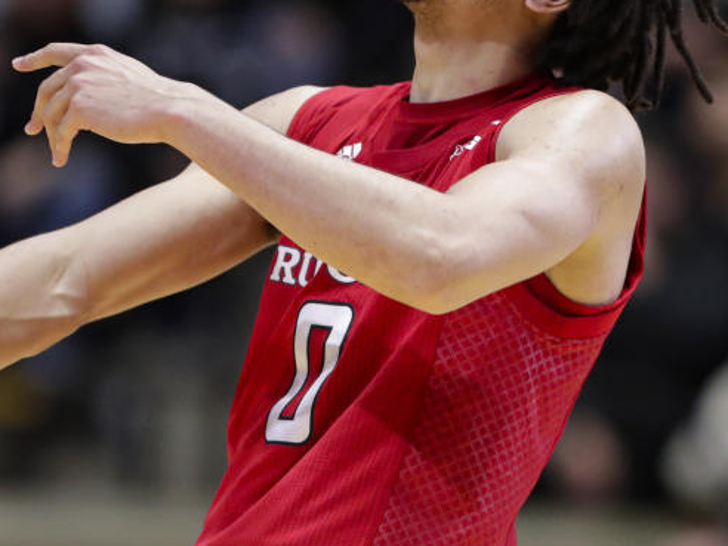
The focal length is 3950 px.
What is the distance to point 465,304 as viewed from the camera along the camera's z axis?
7793 millimetres

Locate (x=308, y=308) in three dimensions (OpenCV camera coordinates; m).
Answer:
(-0.12, 0.08, 8.60)

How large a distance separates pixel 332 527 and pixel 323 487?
5.2 inches

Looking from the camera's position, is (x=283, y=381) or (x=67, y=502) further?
(x=67, y=502)

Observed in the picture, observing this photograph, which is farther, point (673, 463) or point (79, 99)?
point (673, 463)

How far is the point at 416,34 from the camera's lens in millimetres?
9202

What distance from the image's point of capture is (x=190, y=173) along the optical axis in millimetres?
9433

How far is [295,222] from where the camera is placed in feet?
24.2

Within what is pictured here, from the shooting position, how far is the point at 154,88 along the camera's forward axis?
297 inches

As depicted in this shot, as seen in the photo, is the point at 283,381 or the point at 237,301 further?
the point at 237,301

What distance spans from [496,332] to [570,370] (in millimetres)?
322

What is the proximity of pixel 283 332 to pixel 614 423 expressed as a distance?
32.7ft

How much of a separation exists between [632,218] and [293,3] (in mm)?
12780

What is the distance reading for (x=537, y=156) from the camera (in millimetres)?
7850

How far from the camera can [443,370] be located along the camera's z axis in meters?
8.25

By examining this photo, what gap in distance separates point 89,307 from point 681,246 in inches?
385

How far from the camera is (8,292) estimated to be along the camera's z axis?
893 centimetres

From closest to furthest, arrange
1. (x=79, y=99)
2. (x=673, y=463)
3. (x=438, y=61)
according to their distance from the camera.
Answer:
(x=79, y=99) → (x=438, y=61) → (x=673, y=463)

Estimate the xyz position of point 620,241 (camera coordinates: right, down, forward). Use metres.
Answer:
(0.55, -0.07, 8.40)

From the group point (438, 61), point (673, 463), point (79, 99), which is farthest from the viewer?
point (673, 463)

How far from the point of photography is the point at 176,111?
7.45 meters

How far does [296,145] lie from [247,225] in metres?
1.84

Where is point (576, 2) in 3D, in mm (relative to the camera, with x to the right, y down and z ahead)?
(479, -610, 8897)
